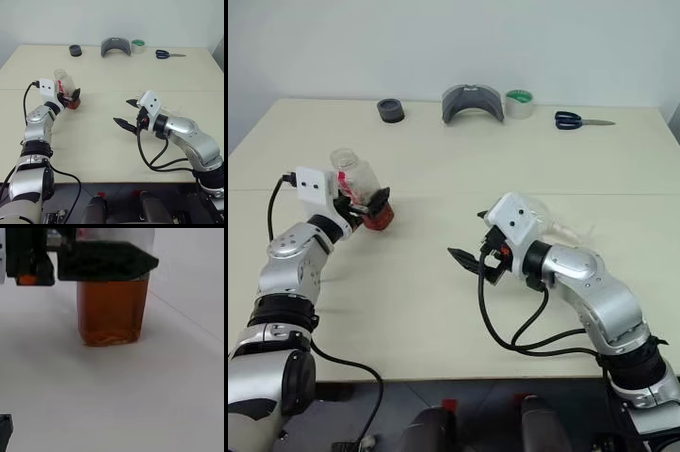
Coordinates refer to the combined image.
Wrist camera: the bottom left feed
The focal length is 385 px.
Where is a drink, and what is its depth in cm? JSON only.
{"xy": [111, 308], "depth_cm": 31.7}
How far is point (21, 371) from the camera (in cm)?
30.5
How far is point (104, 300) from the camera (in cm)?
31.0
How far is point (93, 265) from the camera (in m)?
0.271
